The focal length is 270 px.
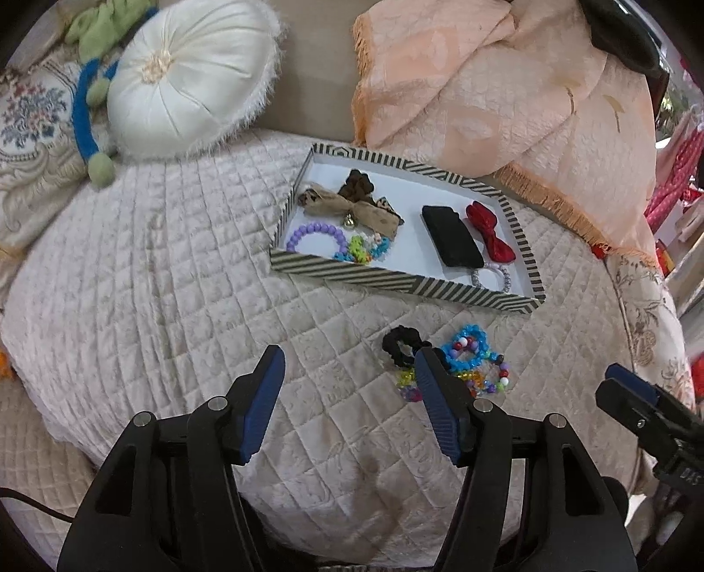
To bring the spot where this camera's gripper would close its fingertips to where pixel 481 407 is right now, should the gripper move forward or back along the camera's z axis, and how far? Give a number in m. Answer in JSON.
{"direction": "back", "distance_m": 0.058}

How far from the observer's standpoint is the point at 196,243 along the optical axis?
280mm

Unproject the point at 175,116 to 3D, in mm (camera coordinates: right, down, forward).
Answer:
(-280, -277, 306)

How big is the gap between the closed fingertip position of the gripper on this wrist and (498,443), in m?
0.085

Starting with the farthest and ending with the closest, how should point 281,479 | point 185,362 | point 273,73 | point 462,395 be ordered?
1. point 273,73
2. point 185,362
3. point 281,479
4. point 462,395

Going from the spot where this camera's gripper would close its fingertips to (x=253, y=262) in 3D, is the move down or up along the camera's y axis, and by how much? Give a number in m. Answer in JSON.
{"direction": "up", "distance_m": 0.062}

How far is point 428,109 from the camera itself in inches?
15.52

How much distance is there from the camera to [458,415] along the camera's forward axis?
71 mm

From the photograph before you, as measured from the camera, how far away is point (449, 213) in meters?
0.337

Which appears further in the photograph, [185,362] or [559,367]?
[559,367]

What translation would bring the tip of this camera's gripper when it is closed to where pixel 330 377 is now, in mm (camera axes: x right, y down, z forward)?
(-15, 41, 92)

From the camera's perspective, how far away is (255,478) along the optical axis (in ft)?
0.544

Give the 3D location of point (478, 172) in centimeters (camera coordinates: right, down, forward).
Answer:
(24.2, -21.5, 43.1)

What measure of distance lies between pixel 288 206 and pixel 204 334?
16.5cm

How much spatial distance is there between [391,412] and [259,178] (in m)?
0.353

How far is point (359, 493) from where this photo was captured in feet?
0.559

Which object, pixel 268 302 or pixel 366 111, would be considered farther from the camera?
pixel 366 111

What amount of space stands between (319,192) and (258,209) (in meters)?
0.088

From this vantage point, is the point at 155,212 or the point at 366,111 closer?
the point at 155,212

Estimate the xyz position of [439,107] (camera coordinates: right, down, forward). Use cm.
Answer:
(16.1, -32.1, 38.4)

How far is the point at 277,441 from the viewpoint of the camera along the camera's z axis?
0.604 feet

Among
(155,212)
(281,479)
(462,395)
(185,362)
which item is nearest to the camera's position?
(462,395)

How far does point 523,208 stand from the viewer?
45.7cm

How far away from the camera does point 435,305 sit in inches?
11.23

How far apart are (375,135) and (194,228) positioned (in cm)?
34.9

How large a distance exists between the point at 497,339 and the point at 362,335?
0.518 feet

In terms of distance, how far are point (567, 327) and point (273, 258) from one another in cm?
40.8
